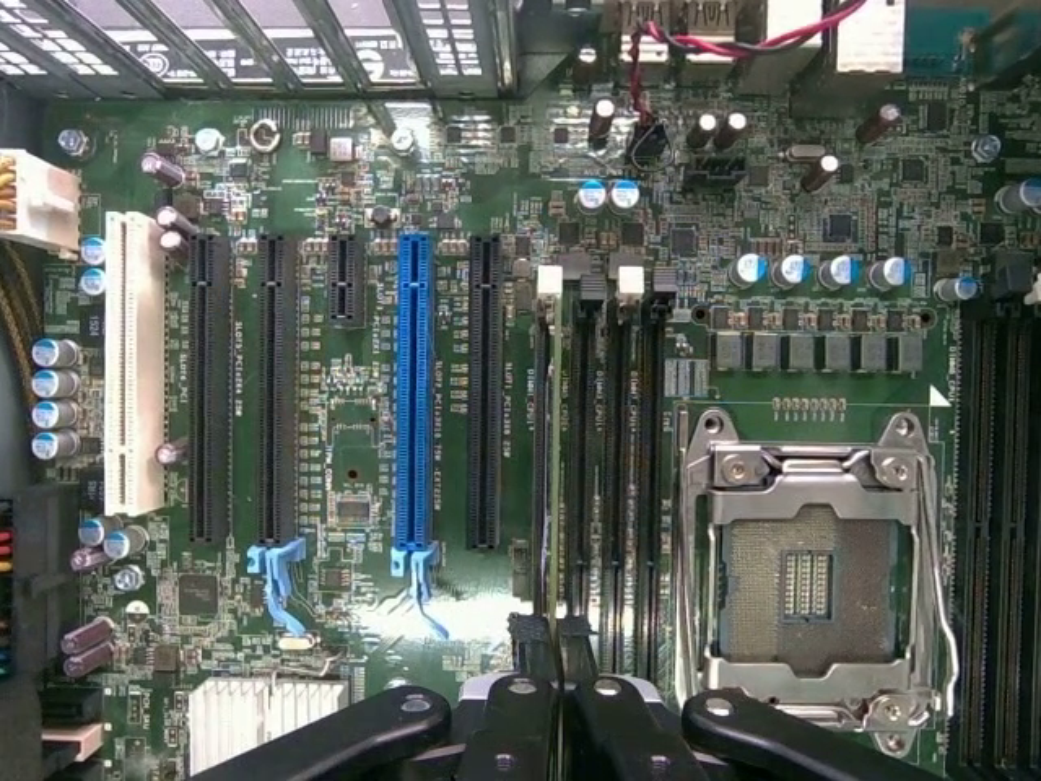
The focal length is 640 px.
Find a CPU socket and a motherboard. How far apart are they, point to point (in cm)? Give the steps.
CPU socket: pixel (810, 589), depth ≈ 18.8 cm
Motherboard: pixel (435, 381), depth ≈ 19.2 cm
Offset across the image ≈ 12.7 cm
Depth offset = 19.2 − 18.8 = 0.4 cm
Straight-line distance = √(offset across the image² + depth offset²) = √(12.7² + 0.4²) = 12.7 cm
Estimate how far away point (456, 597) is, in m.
0.193
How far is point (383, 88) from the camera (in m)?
0.186
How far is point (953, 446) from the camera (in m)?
0.189
